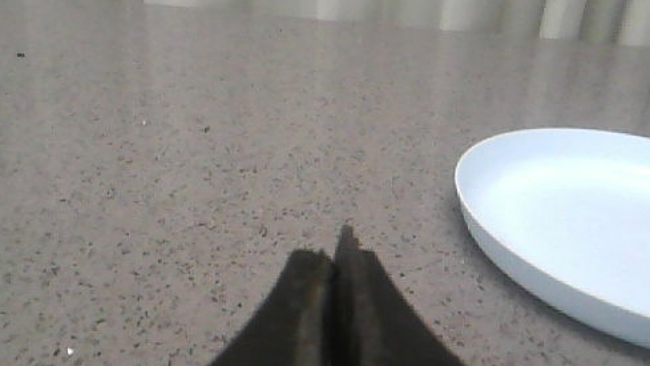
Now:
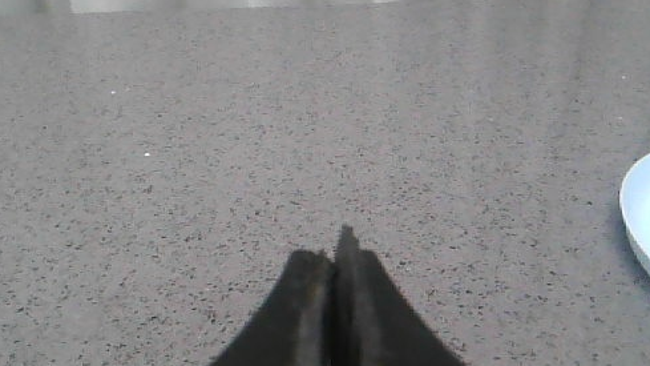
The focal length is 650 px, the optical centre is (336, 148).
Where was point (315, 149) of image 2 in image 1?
[379, 123]
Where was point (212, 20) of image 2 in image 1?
[279, 23]
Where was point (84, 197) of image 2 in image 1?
[139, 129]
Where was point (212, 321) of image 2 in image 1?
[262, 239]
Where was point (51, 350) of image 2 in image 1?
[88, 239]
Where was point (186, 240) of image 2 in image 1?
[241, 173]
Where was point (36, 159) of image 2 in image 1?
[95, 96]
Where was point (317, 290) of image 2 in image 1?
on the gripper
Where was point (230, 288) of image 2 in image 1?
[284, 215]
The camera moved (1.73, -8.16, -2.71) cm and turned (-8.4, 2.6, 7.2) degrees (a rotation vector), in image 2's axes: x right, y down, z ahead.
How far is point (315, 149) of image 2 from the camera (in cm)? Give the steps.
Match in image 1: (379, 123)
Lens distortion: small
Corrected for the turn = (379, 123) rotated by (8.4, -2.6, -7.2) degrees = (340, 23)
Disparity in y = 23 - 149 = -126 px
Pixels from centre = 23 - 148 = -125 px
Depth = (focal length * move down - pixels from centre * move ahead) / disparity = (650 * (-8.16) - (-125) * (-2.71)) / (-126) = (-5304 - 338.75) / (-126) = -5642.75 / (-126) = 44.8 cm
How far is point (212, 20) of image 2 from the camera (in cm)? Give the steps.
Match in image 1: (279, 23)
Lens distortion: small
Corrected for the turn = (279, 23) rotated by (8.4, -2.6, -7.2) degrees = (224, -70)
Disparity in y = -70 - 20 = -90 px
Pixels from centre = -70 - 148 = -218 px
Depth = (focal length * move down - pixels from centre * move ahead) / disparity = (650 * (-8.16) - (-218) * (-2.71)) / (-90) = (-5304 - 590.78) / (-90) = -5894.78 / (-90) = 65.5 cm
